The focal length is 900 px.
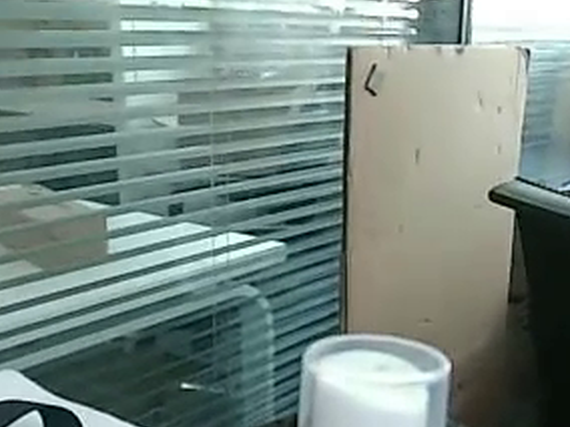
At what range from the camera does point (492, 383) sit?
140.0 cm

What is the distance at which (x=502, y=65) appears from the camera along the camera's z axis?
4.171 feet

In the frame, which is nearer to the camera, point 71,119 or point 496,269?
point 71,119

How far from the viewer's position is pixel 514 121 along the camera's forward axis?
131.8 cm

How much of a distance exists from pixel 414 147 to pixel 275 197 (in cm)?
18.7

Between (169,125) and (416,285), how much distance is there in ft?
1.29

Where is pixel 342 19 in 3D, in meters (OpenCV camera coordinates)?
(0.076, -0.250, 1.207)

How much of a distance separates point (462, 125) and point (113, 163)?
0.48 metres

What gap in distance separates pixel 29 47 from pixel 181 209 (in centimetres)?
24.6

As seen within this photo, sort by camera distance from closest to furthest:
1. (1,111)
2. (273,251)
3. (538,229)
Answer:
1. (538,229)
2. (1,111)
3. (273,251)

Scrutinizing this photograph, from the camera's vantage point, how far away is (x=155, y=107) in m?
1.03

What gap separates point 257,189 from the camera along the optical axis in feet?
3.75

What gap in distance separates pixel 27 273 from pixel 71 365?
11.4 centimetres

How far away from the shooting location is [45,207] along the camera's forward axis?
3.113 ft

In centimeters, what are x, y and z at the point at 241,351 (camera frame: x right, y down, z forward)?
(-5.6, 17.7, 116.4)

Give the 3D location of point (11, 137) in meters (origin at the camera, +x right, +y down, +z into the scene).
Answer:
(-0.257, -0.070, 0.914)

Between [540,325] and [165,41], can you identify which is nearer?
[540,325]

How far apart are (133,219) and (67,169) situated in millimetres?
95

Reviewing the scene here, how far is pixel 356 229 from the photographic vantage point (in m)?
1.10

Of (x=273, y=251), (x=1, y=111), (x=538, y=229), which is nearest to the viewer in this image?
(x=538, y=229)

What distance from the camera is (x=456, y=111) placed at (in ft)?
3.96

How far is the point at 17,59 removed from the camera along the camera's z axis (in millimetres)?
910
